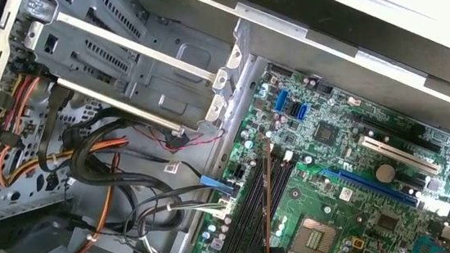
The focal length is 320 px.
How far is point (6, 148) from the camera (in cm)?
20.5
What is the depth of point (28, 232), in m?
0.271
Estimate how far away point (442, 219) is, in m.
0.344
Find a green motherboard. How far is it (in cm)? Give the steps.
Position in the image: (366, 176)
Edges: (228, 165), (443, 250)
Span in the image = sqrt((443 - 228)^2 + (250 - 165)^2) = 231 px
True span ≈ 23.8 cm
Distance from the camera = focal length * true span / span in the image = 320 * 23.8 / 231 = 33.0 cm
